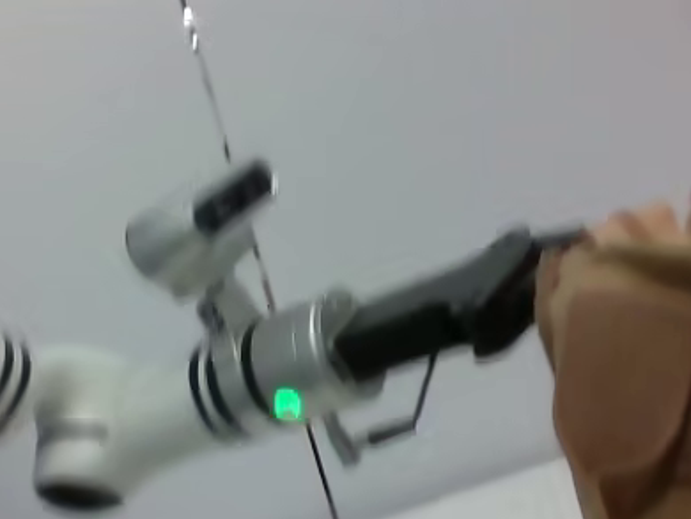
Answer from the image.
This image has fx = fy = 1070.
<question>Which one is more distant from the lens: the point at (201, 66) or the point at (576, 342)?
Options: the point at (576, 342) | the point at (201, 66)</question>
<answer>the point at (201, 66)</answer>
